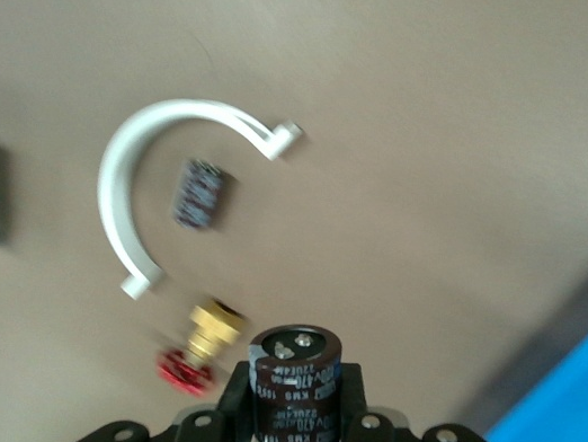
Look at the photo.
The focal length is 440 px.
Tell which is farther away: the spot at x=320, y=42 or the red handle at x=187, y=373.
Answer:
the red handle at x=187, y=373
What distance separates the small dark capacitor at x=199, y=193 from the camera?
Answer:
around 33.4 centimetres
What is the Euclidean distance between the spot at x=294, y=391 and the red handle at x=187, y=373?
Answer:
around 26.6 centimetres
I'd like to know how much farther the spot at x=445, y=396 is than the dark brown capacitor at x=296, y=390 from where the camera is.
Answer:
around 22.1 centimetres
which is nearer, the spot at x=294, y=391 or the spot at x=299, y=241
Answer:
the spot at x=294, y=391
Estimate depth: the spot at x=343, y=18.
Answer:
around 30.3 centimetres
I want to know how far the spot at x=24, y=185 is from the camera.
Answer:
around 40.2 centimetres
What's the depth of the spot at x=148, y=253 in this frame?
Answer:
around 38.8 centimetres
